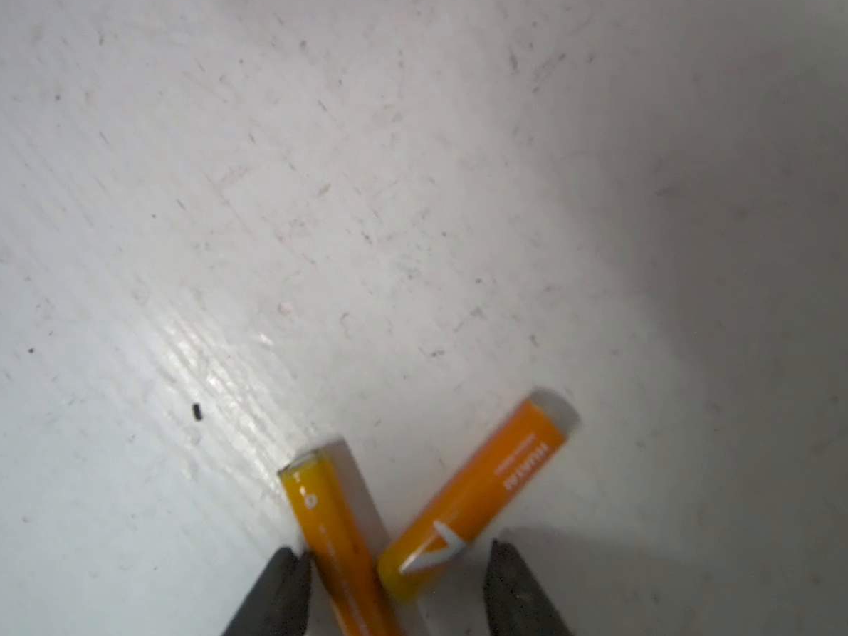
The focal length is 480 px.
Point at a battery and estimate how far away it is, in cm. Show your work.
Position in the image: (369, 625)
Edge pixels: (322, 584), (374, 562)
Size in the image = √((374 - 322)² + (584 - 562)²) = 56 px
True size ≈ 1.0 cm
Depth = focal length · true size / size in the image = 480 · 1.0 / 56 = 8.6 cm
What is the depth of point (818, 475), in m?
0.093
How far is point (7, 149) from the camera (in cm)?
10.1
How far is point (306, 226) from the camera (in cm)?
9.8
